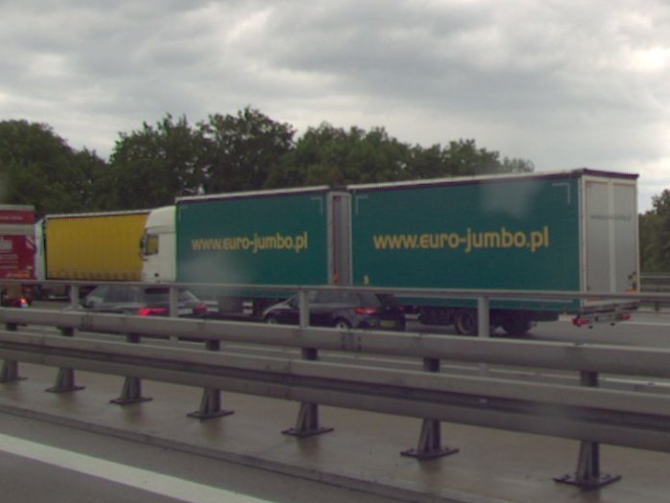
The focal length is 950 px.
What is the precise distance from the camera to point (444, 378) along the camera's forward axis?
10230 millimetres

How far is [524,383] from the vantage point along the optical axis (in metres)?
9.34

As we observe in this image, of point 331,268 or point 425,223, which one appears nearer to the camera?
point 425,223

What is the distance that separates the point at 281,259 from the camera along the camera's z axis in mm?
29127

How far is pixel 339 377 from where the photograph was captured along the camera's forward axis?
39.5 feet

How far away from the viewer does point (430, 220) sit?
24623mm

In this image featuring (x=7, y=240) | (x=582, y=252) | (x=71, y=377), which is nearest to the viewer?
(x=71, y=377)

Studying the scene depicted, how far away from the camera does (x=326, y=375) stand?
12.2 meters

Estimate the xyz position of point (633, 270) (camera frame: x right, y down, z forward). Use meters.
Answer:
(7.18, 0.44, 22.29)

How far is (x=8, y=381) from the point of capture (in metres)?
11.4

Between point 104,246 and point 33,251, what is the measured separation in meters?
6.96

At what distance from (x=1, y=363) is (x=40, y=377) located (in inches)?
18.1

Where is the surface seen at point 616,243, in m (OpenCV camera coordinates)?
(6.57, -0.17, 21.65)

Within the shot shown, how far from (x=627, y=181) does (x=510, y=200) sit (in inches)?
114

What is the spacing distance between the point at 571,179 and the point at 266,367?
10.7m

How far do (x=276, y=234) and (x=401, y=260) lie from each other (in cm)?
543

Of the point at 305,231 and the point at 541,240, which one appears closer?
the point at 541,240

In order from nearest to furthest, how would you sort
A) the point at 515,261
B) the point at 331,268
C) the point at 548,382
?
the point at 548,382 → the point at 515,261 → the point at 331,268

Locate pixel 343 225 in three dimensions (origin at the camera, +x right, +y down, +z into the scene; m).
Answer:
(0.28, -0.73, 27.53)

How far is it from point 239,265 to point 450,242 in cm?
884

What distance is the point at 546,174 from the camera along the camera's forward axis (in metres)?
21.9

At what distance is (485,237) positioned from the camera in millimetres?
23191

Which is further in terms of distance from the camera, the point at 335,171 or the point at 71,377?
the point at 335,171
